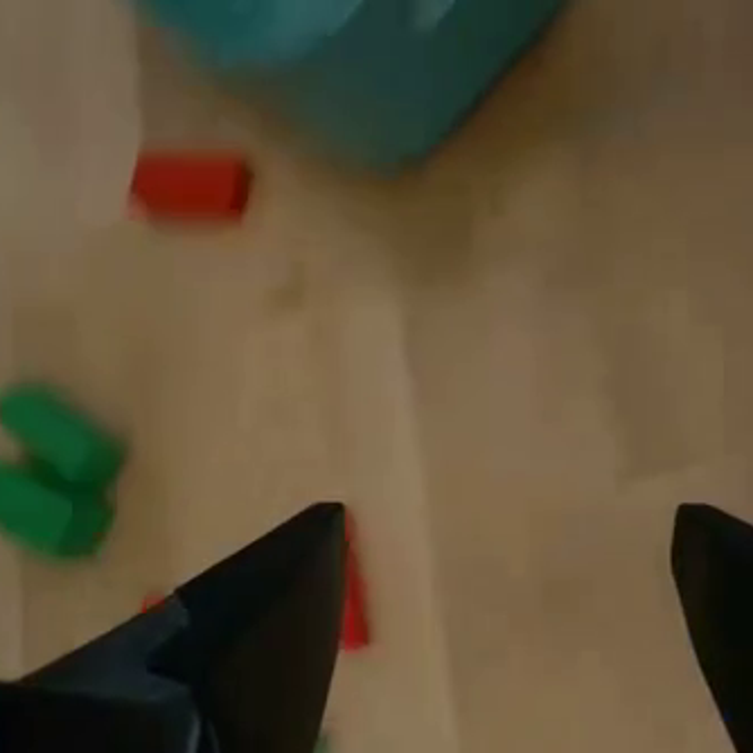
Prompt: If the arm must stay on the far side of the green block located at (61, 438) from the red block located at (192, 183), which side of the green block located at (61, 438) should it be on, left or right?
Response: left

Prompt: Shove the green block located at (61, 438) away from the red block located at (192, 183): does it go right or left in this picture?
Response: left

